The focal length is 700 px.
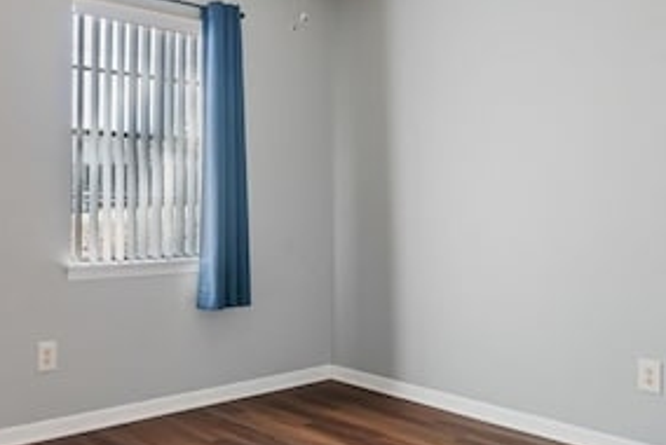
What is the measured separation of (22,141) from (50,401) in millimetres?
1136

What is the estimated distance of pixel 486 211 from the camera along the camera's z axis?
11.4 ft

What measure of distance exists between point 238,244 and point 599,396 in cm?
176

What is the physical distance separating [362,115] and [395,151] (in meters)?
0.32

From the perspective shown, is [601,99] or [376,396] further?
[376,396]

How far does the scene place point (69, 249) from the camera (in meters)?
2.99

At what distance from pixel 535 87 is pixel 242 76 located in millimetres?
1430

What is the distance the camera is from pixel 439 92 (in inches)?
143

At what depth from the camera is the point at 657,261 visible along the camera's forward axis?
2926 mm

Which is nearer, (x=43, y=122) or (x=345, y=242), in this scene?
(x=43, y=122)

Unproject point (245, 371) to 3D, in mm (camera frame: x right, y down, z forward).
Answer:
(-484, 798, 3730)

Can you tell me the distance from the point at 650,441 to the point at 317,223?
197 cm

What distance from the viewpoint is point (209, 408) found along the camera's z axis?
3.48 meters

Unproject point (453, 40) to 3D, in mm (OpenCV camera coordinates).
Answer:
(588, -913, 3573)

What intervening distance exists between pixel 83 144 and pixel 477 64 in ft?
6.29

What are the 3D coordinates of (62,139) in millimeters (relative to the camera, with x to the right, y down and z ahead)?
(-1197, -367, 2952)

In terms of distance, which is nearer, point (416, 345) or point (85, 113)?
point (85, 113)

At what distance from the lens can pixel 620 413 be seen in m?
3.03

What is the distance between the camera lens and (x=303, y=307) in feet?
13.2

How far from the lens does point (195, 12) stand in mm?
3456

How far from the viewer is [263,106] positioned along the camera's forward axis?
3822mm
